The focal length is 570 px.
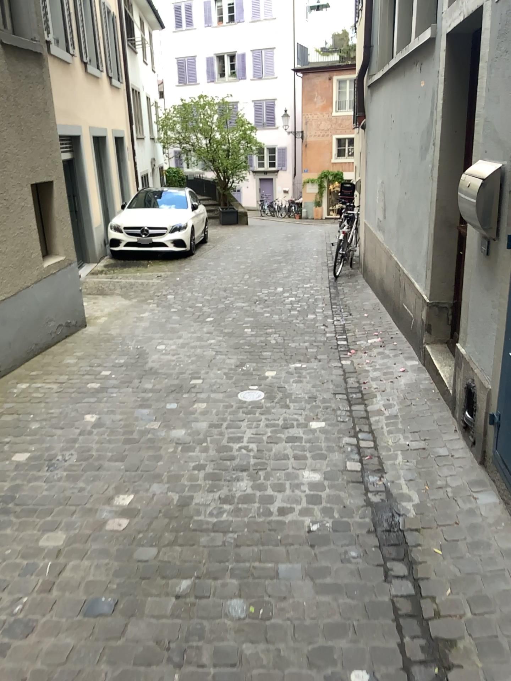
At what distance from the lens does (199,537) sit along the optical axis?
2480 mm

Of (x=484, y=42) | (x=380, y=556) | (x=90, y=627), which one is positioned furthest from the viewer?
(x=484, y=42)

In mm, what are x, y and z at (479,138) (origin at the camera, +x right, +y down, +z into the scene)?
(1098, -952, 2779)

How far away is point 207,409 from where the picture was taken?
3785 mm

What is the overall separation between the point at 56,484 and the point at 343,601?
5.24 ft

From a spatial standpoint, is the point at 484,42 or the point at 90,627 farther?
the point at 484,42

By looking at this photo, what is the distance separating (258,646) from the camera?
1896 mm

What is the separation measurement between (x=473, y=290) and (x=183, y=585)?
2.07 m

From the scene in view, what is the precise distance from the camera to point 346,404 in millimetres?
3830

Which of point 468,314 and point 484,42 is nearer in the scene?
point 484,42

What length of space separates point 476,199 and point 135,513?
216 cm

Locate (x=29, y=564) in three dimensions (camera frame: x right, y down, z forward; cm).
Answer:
(-92, 95, 233)

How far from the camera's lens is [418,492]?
273cm

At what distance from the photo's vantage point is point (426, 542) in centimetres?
236

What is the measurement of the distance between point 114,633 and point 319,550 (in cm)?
87

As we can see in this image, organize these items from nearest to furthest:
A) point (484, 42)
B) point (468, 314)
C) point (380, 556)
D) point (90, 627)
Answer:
point (90, 627), point (380, 556), point (484, 42), point (468, 314)

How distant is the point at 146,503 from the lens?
108 inches

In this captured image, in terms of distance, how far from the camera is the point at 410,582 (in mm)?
2158

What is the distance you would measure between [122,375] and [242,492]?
1.95 metres

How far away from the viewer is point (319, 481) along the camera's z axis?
9.53 feet

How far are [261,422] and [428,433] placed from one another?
101cm

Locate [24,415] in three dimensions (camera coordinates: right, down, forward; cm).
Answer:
(-152, 54, 375)
